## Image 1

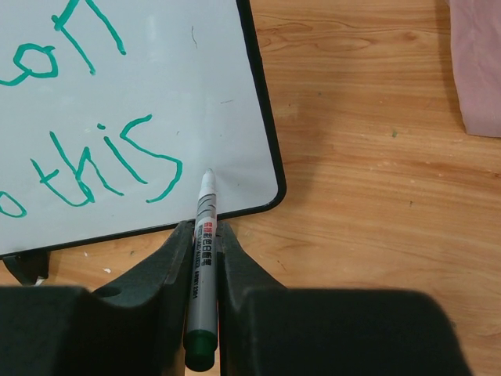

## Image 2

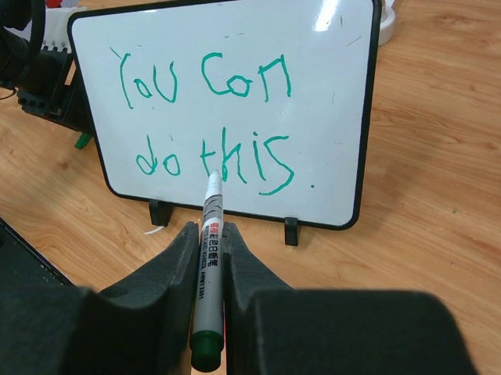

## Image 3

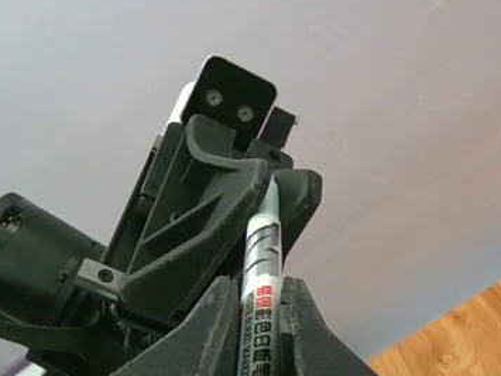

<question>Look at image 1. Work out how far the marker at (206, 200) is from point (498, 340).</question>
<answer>Around 20.1 cm.</answer>
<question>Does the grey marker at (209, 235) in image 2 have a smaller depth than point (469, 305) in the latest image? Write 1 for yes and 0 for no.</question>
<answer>1</answer>
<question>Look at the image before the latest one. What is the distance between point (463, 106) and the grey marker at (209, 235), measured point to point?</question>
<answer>Around 38.9 cm.</answer>
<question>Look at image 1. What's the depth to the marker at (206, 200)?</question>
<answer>Around 17.3 cm.</answer>
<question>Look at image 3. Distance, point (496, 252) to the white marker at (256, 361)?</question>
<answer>Around 71.3 cm.</answer>
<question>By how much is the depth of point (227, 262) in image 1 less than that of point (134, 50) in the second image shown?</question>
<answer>22.0 cm.</answer>
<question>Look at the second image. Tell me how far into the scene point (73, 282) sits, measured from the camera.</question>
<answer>Around 39.7 cm.</answer>
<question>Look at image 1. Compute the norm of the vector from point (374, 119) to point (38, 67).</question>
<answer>Around 23.2 cm.</answer>
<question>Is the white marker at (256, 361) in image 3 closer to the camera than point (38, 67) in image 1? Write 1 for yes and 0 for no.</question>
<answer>1</answer>
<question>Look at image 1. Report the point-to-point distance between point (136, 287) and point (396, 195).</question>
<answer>Around 22.1 cm.</answer>
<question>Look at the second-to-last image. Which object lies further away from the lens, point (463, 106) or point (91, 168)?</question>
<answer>Point (91, 168).</answer>
